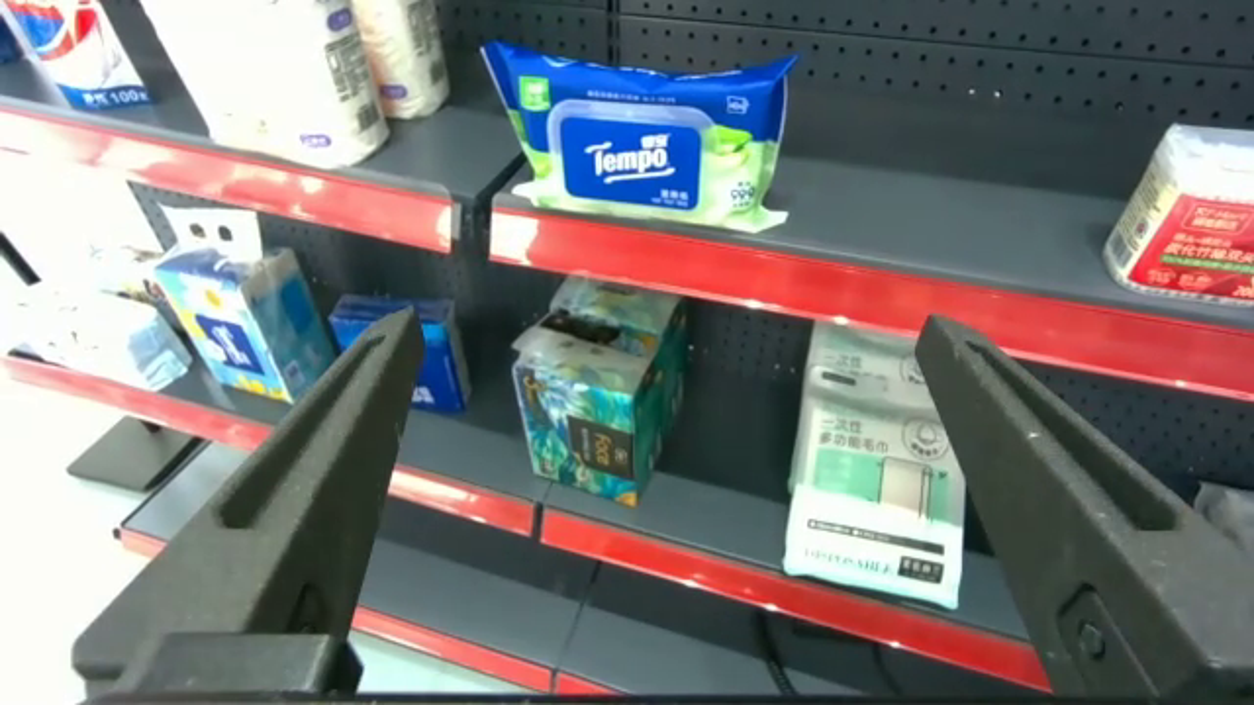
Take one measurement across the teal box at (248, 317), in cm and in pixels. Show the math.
True span ~ 15.8 cm
Edges: (196, 348), (306, 285)
Span in pixels = sqrt((306 - 196)**2 + (348 - 285)**2) = 127 px
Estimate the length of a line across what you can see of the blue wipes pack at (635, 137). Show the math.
True span ~ 17.2 cm
Edges: (517, 131), (778, 145)
Span in pixels = sqrt((778 - 517)**2 + (145 - 131)**2) = 261 px
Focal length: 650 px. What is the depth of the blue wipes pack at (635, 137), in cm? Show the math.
Depth = focal length * true span / span in pixels = 650 * 17.2 / 261 = 42.8 cm
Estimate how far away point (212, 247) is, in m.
0.77
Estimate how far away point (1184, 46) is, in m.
0.54
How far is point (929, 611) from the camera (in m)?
0.65
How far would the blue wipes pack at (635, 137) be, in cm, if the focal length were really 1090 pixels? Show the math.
Depth = focal length * true span / span in pixels = 1090 * 17.2 / 261 = 71.8 cm
